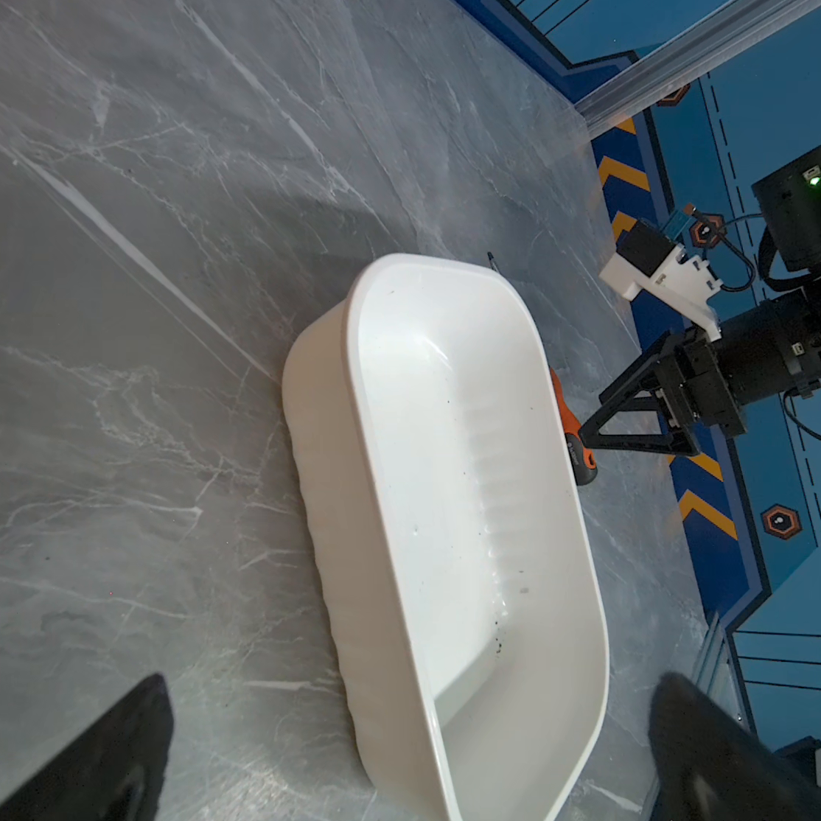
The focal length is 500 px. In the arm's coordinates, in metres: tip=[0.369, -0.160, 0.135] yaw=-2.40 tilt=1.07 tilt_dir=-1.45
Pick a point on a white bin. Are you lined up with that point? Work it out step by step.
White bin: pixel (420, 399)
Going straight down, the gripper lands at: (155, 661)
Error right in the picture ≈ 0.137 m
Error up in the picture ≈ 0.129 m
Picture right, in the arm's axes = (cos(yaw), sin(yaw)) = (cos(-2.40), sin(-2.40)) = (-0.737, -0.675)
Picture up, in the arm's axes = (-sin(yaw), cos(yaw)) = (0.675, -0.737)
Move = error right * picture right + error up * picture up = 0.137 * (-0.737, -0.675) + 0.129 * (0.675, -0.737) = (-0.014, -0.188) m
New position = tip + move = (0.369, -0.160) + (-0.014, -0.188) = (0.355, -0.348) m
Length of the move = sqrt((-0.014)^2 + (-0.188)^2) = 0.189 m
Lined up (within 0.02 m)? 0.189 >= 0.02, so no
